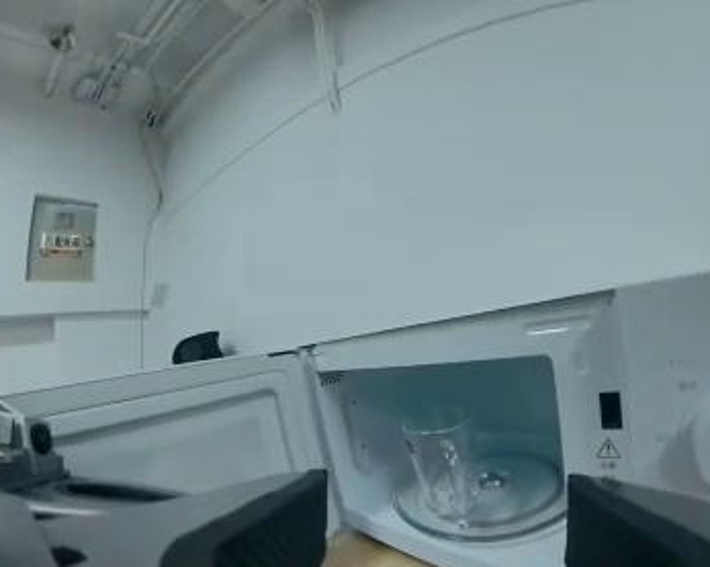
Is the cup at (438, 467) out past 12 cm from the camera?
Yes.
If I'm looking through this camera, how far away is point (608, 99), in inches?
Approximately 28.2 in.
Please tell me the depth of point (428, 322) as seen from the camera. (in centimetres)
Approximately 22.7 cm.
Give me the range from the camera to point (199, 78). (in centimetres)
Approximately 234.4 cm.
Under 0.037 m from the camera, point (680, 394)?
No.
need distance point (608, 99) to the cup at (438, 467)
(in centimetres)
Approximately 116.4 cm.
